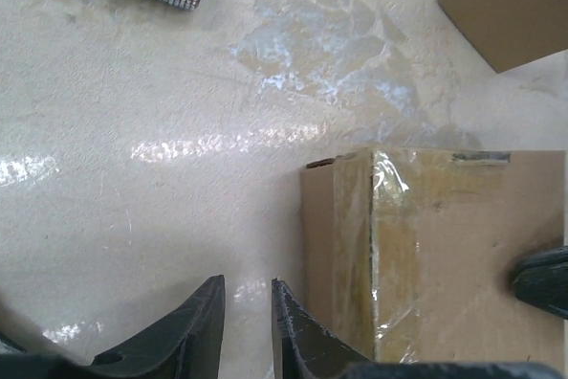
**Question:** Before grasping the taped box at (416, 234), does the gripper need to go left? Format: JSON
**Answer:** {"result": false}

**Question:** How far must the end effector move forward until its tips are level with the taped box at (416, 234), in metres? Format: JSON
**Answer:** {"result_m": 0.010}

